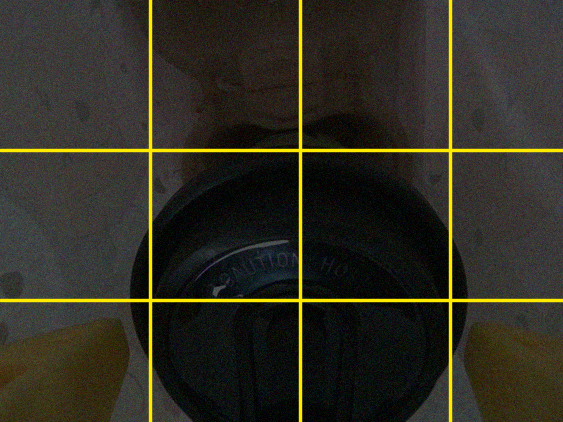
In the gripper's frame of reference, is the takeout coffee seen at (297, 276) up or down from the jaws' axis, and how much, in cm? up by 2.9 cm
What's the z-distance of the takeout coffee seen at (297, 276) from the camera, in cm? 6.8 cm
